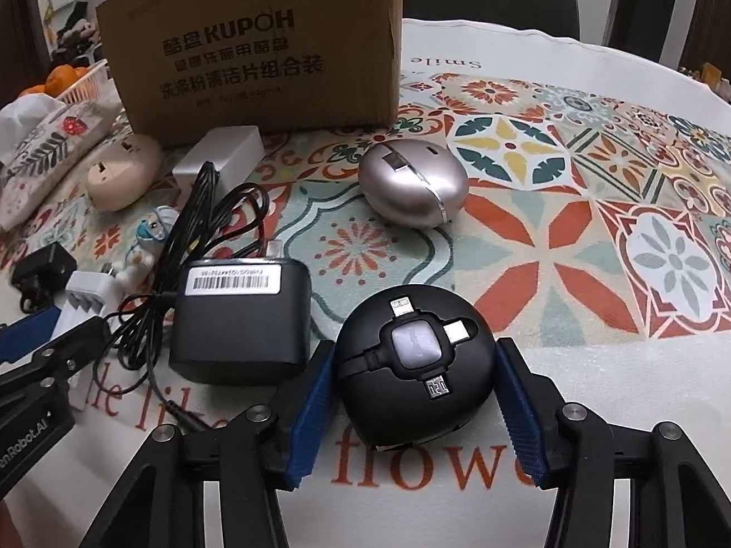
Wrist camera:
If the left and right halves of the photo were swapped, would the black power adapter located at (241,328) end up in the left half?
No

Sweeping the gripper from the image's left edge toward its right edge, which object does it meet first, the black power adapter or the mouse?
The black power adapter

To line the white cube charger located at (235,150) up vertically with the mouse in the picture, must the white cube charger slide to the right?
Yes

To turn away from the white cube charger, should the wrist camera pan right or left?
Right

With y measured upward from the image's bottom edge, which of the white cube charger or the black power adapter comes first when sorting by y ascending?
The black power adapter

